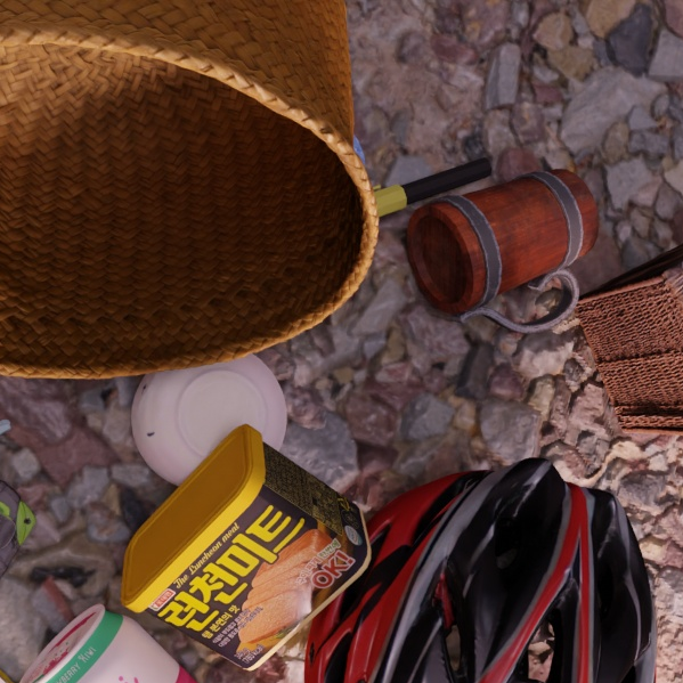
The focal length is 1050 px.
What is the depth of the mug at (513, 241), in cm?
74.6
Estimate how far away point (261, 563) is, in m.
0.630
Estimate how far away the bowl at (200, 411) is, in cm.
70.2
